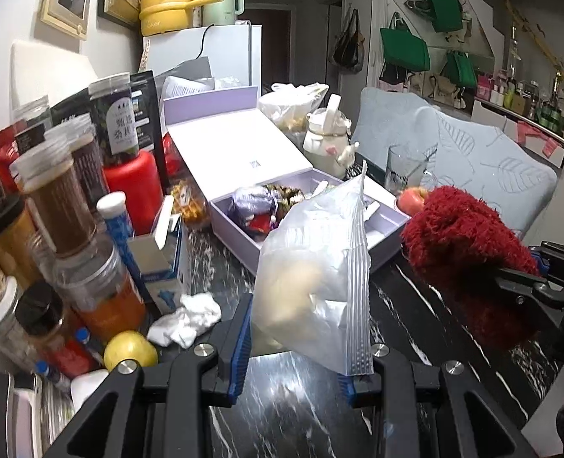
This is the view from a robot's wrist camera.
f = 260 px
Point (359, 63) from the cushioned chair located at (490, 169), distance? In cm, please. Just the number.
194.6
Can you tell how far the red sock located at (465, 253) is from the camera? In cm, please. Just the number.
9.5
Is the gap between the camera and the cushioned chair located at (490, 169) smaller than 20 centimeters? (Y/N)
N
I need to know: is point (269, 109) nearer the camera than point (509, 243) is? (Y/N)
N
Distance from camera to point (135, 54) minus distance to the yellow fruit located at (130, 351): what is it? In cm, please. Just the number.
67.9
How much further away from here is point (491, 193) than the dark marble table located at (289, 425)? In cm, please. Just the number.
26.2
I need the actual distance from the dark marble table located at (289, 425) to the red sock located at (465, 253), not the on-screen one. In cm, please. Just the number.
20.6
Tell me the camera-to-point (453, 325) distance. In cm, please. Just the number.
26.5
